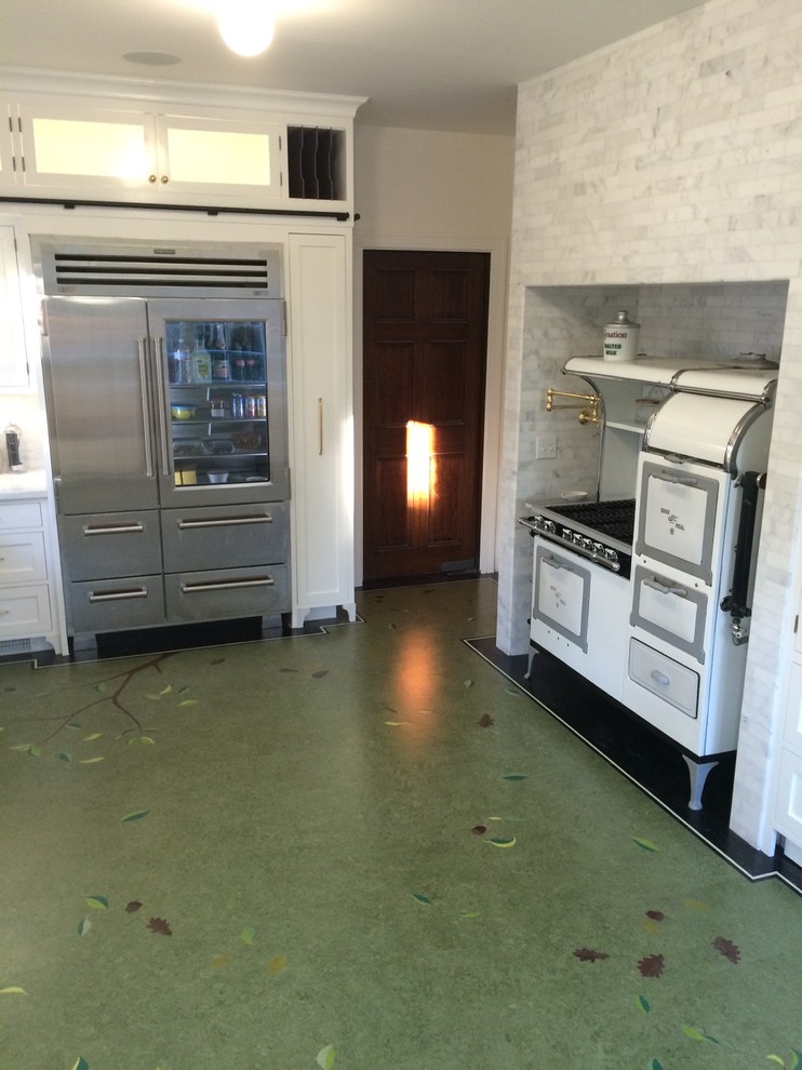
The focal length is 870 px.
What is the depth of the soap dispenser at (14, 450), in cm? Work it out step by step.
Edges: (11, 424), (14, 471)
Physical span ≈ 24.9 cm
Apparent span = √((14 − 11)² + (471 − 424)²) = 47 px
Distance from the camera = focal length × physical span / apparent span = 870 × 24.9 / 47 = 460.9 cm
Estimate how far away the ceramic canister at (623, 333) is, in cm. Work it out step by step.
Edges: (620, 311), (620, 362)
Physical span ≈ 22.3 cm
Apparent span = 362 − 311 = 51 px
Distance from the camera = focal length × physical span / apparent span = 870 × 22.3 / 51 = 380.4 cm
